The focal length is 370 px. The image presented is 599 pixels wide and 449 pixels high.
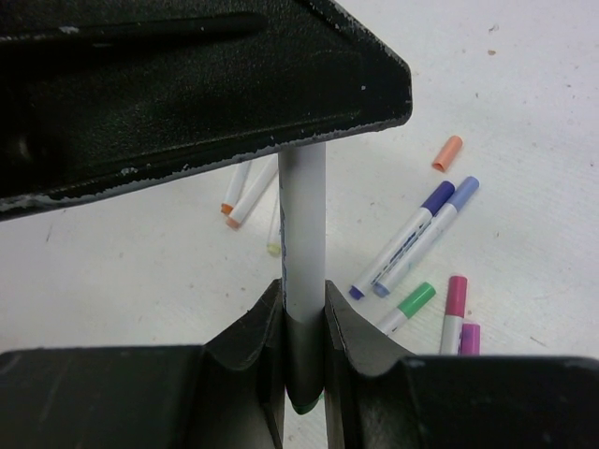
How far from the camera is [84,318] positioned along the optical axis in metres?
0.35

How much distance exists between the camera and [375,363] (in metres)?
0.07

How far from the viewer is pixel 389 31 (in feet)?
1.20

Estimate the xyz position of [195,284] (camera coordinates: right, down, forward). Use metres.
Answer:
(-0.101, 0.049, 0.332)

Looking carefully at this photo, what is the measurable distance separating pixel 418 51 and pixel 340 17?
328mm

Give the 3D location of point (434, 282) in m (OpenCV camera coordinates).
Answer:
(0.101, 0.041, 0.289)

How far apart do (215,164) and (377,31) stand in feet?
1.20

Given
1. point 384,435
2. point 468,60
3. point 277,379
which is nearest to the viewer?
point 384,435

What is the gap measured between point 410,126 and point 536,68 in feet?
0.40

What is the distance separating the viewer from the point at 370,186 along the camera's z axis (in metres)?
0.32

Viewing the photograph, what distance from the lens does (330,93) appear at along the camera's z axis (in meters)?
0.07

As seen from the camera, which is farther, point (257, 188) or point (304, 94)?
point (257, 188)

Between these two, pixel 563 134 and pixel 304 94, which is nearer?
pixel 304 94

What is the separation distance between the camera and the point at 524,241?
28.3 cm

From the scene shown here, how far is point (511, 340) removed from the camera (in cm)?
26.6

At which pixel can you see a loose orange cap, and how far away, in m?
(447,154), 0.308 m

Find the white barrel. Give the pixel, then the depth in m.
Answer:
(302, 224), 0.098 m

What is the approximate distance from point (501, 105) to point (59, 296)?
45.3 centimetres

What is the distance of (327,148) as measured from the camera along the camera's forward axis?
1.126ft
